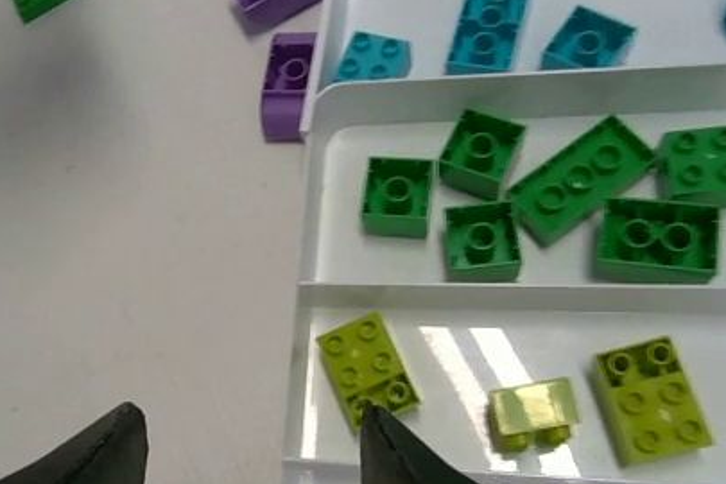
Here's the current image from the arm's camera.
### Suppose the small green lego at (359, 352) were carried across to the other side of the gripper. Would the gripper then be to the left of it, as the camera sees it? Format: JSON
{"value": "no"}

### As the camera sees it, are both 'the gripper isn't left of the small green lego at (359, 352)' and 'the small green lego at (359, 352) isn't right of the gripper' true? Format: JSON
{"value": "no"}

